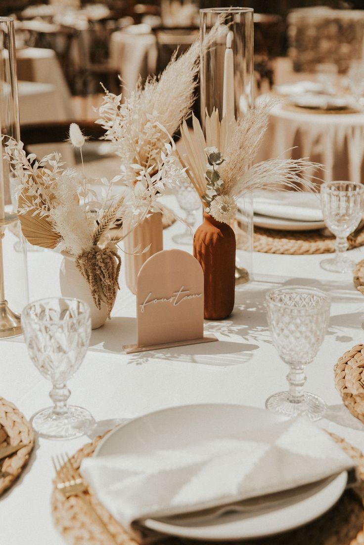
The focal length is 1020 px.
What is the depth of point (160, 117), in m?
1.534
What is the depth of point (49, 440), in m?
1.217
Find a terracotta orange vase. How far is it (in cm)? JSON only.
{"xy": [216, 266], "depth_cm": 151.7}
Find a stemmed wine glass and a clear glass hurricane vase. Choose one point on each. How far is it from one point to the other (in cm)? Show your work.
Stemmed wine glass: at (58, 361), depth ≈ 118.9 cm
Clear glass hurricane vase: at (230, 96), depth ≈ 166.1 cm
Difference across the image ≈ 45.0 cm
Depth difference = 166.1 - 118.9 = 47.2 cm
Total distance = √(difference across the image² + depth difference²) = √(45.0² + 47.2²) = 65.2 cm
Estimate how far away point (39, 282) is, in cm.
169.0
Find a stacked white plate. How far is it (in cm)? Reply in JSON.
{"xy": [216, 428], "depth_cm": 115.2}
